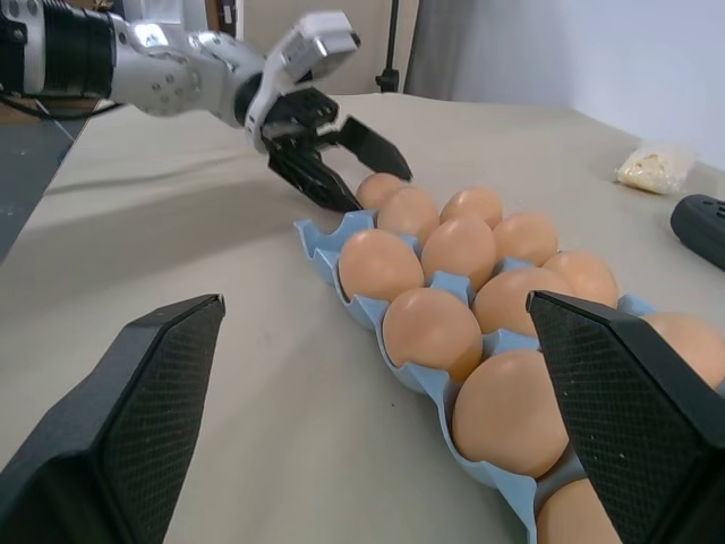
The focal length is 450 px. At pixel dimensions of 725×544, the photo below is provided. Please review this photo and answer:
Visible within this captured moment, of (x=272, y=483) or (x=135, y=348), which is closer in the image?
(x=135, y=348)

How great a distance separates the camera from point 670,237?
41.0 cm

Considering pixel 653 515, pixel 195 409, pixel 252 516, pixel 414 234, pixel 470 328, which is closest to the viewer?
pixel 653 515

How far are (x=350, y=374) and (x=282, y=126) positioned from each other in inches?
7.96

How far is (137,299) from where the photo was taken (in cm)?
25.1

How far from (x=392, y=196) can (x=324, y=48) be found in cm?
10.3

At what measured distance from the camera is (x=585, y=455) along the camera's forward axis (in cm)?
8.0

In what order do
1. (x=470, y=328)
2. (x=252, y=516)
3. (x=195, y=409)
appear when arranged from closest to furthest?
(x=195, y=409) → (x=252, y=516) → (x=470, y=328)

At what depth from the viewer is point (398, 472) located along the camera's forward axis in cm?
17.8

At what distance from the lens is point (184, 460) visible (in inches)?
3.07

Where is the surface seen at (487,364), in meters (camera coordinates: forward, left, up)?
(0.177, -0.052, -0.038)

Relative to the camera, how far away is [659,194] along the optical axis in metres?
0.51

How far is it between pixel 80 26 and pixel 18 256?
0.495 feet

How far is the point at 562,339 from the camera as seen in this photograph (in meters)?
0.09

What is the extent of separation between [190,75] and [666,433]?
1.171ft

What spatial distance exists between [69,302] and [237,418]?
127 mm

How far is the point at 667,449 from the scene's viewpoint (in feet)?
0.20

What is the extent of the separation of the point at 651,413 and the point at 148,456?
0.241 ft

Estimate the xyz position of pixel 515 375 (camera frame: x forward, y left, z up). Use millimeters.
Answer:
(168, -60, -40)

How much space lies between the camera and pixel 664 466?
61mm

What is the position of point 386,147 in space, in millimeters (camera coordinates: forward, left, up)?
(367, -25, 98)

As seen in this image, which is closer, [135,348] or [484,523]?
[135,348]

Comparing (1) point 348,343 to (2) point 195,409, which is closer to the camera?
(2) point 195,409
